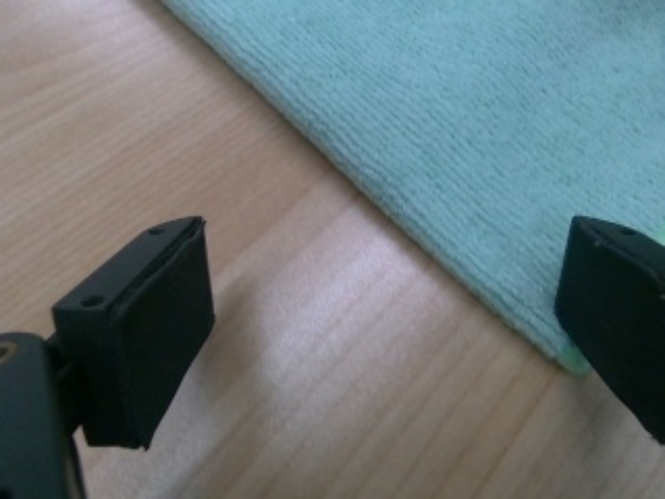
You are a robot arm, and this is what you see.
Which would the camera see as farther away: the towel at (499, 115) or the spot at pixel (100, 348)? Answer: towel at (499, 115)
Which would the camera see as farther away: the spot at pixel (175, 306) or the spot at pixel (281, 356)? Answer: spot at pixel (281, 356)
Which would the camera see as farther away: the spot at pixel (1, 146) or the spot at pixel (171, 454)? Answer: spot at pixel (1, 146)
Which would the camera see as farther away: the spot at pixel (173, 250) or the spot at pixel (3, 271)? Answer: spot at pixel (3, 271)
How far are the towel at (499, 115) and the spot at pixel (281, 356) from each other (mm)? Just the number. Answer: 83
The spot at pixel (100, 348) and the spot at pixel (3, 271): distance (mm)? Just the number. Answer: 74
